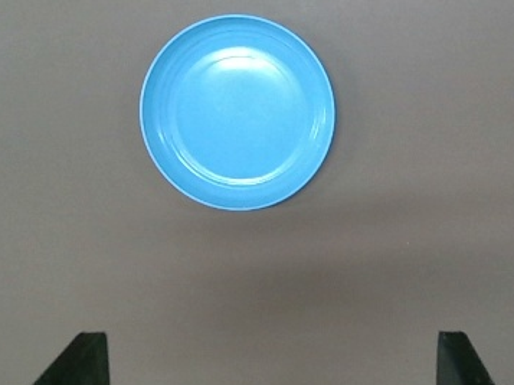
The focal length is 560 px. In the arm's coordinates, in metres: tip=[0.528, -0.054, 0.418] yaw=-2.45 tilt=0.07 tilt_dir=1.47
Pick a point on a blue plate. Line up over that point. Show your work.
Blue plate: pixel (236, 111)
Where the gripper would land: (319, 140)
Gap right in the picture ~ -0.086 m
Gap up in the picture ~ 0.030 m
Picture right, in the arm's axes = (cos(yaw), sin(yaw)) = (cos(-2.45), sin(-2.45)) = (-0.770, -0.638)
Picture up, in the arm's axes = (-sin(yaw), cos(yaw)) = (0.638, -0.770)
Move = gap right * picture right + gap up * picture up = -0.086 * (-0.770, -0.638) + 0.030 * (0.638, -0.770) = (0.085, 0.032) m
Target = tip + move = (0.528, -0.054) + (0.085, 0.032) = (0.613, -0.022) m
Length of the move = sqrt(0.085**2 + 0.032**2) = 0.091 m
Lined up before moving (within 0.02 m)? 0.091 >= 0.02, so no
